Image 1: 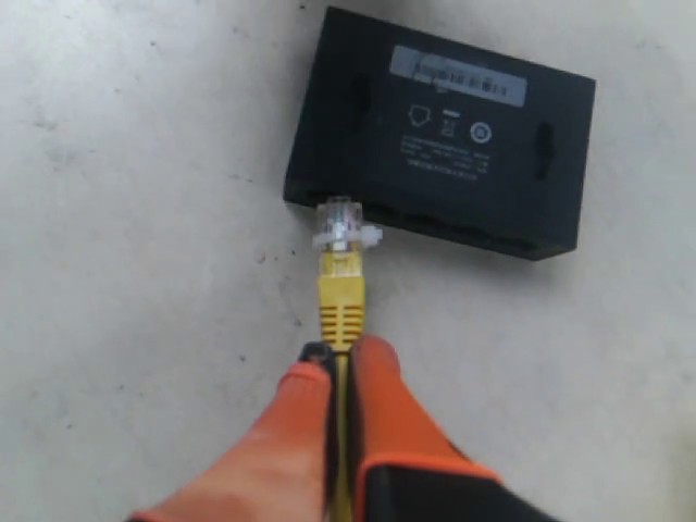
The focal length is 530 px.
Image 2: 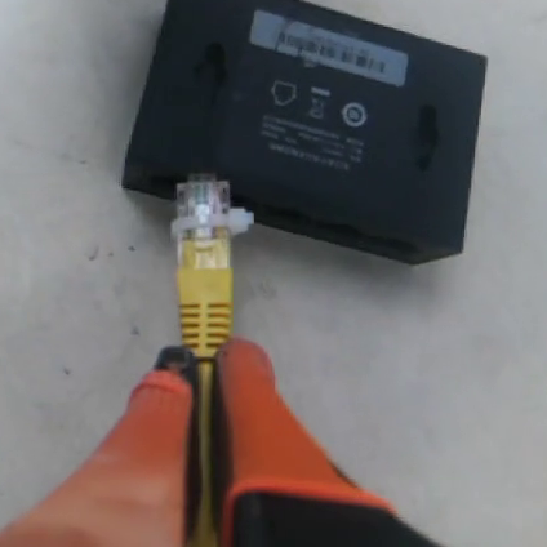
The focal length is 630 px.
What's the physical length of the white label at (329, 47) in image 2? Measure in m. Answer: 0.039
